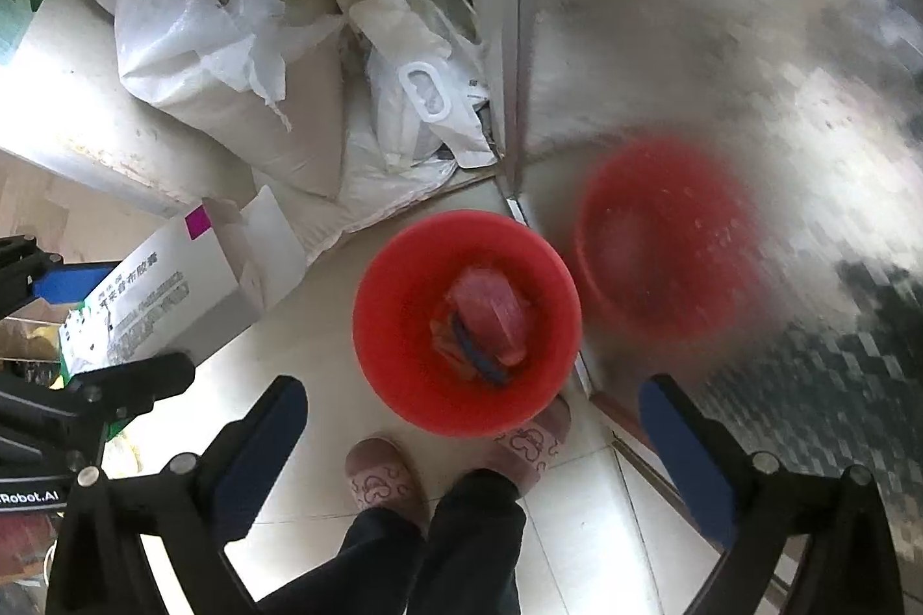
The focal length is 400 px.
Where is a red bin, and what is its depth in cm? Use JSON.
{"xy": [394, 276], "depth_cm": 42.3}
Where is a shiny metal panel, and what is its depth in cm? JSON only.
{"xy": [764, 49], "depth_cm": 6.2}
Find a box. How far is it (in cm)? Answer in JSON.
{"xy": [160, 302], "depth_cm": 11.0}
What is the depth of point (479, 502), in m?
0.45
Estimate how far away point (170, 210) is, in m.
0.31
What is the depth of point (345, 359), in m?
0.60
